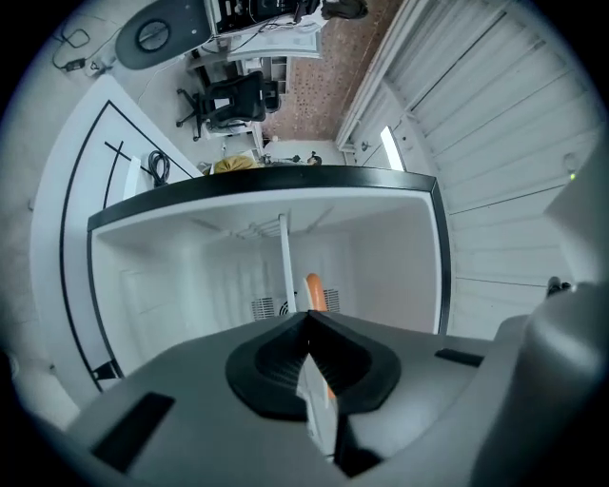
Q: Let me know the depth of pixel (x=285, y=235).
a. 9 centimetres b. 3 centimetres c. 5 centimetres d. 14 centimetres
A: d.
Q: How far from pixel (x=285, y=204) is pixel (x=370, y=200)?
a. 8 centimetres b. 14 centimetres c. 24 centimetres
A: a.
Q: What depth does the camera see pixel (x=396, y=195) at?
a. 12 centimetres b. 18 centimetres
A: a.
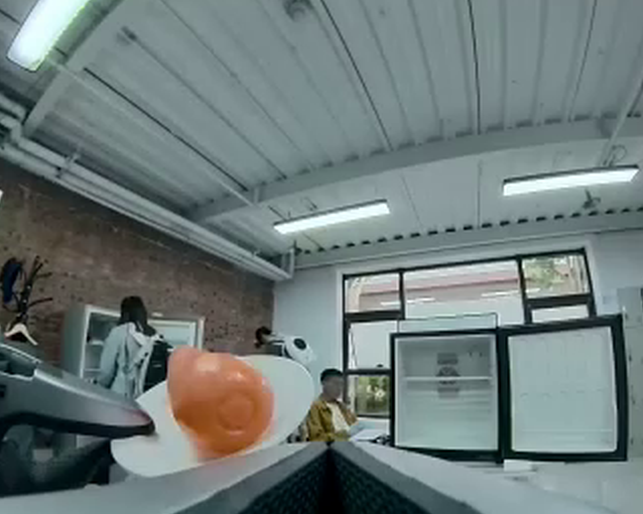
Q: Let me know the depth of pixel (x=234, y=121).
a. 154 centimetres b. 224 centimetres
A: b.
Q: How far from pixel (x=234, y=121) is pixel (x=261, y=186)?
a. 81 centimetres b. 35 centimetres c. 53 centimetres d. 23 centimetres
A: a.
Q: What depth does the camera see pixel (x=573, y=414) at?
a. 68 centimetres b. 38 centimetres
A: a.
